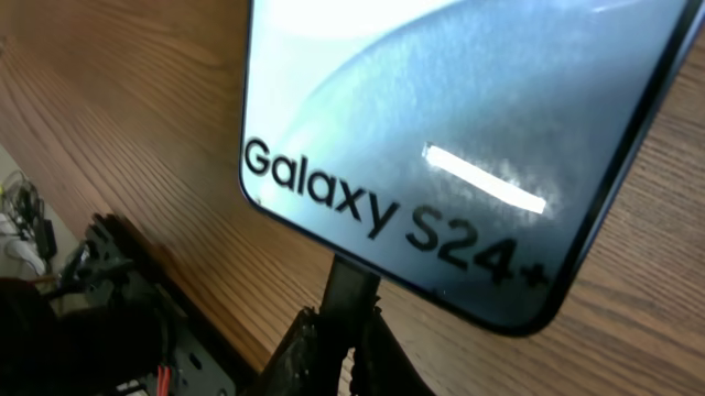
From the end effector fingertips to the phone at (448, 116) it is 6.2 cm.
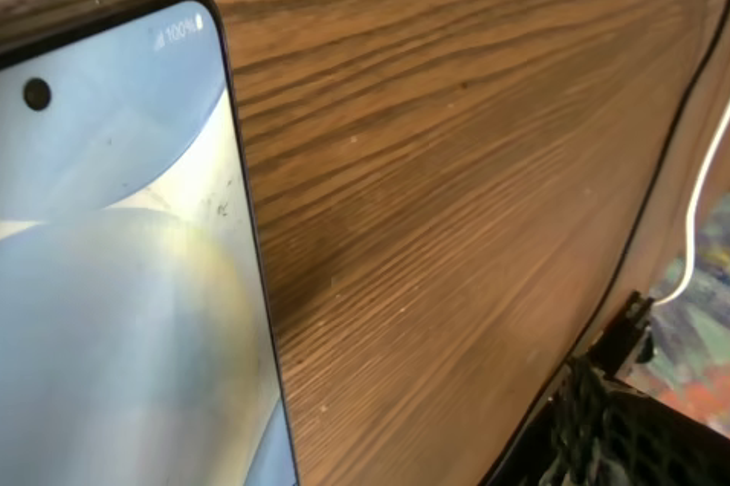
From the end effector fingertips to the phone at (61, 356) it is 4.8 cm.
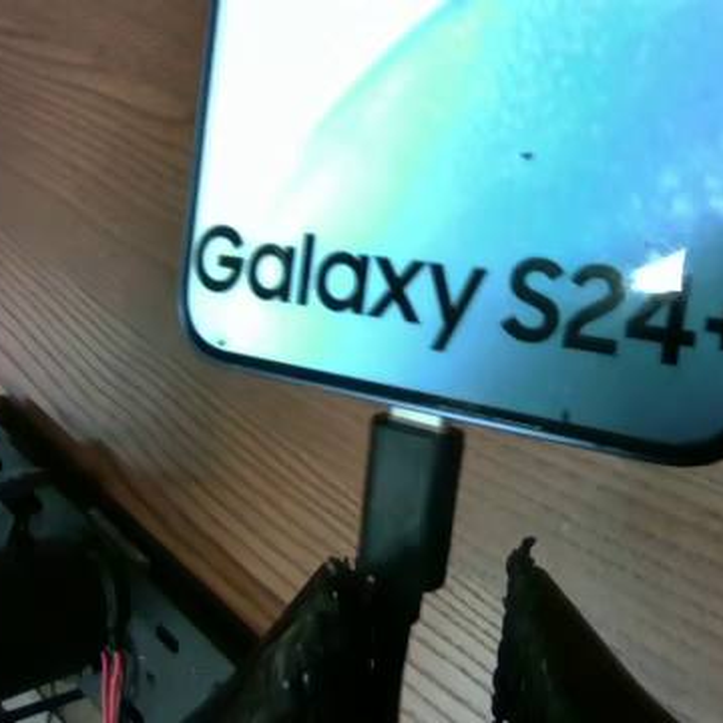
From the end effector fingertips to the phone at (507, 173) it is 6.0 cm.
